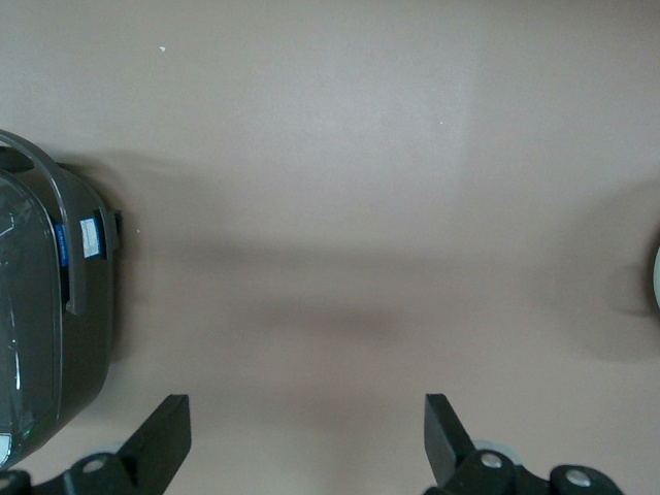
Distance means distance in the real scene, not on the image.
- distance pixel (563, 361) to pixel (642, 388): 12 centimeters
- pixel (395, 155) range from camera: 53 centimeters
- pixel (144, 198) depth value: 55 centimeters
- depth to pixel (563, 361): 57 centimeters
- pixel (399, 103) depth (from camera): 52 centimeters
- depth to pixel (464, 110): 52 centimeters
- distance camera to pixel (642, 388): 57 centimeters
